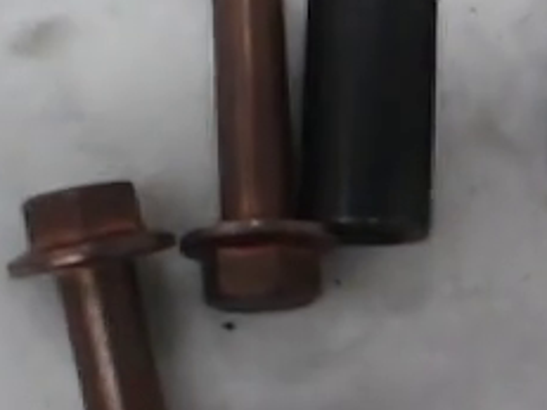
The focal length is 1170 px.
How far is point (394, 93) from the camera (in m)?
0.15
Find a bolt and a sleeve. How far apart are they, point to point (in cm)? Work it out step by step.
Bolt: pixel (242, 34), depth ~ 15.7 cm
Sleeve: pixel (368, 105), depth ~ 15.4 cm
Offset across the image ~ 1.9 cm
Depth offset = 15.7 - 15.4 = 0.3 cm
Straight-line distance = sqrt(offset across the image**2 + depth offset**2) = sqrt(1.9**2 + 0.3**2) = 1.9 cm
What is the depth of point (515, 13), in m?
0.17
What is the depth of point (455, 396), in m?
0.16
